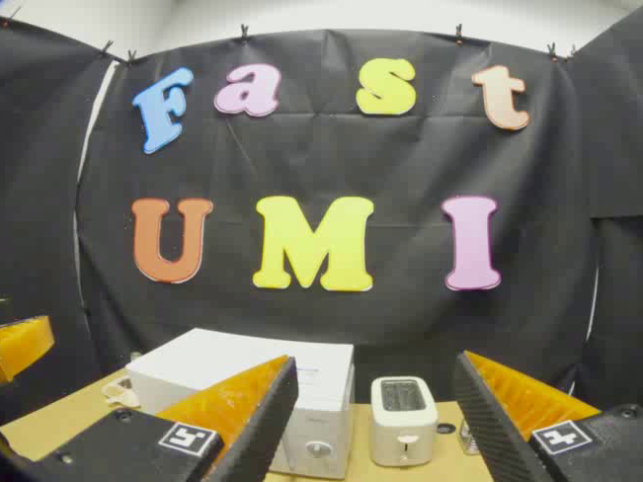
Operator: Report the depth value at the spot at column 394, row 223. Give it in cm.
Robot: 91.2 cm
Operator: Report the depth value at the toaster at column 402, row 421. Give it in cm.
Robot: 47.3 cm
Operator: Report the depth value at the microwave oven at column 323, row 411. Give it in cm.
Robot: 41.5 cm
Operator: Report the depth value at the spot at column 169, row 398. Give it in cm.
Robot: 47.4 cm
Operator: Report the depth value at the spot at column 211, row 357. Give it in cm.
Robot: 59.7 cm
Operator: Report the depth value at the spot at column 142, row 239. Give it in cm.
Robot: 99.9 cm
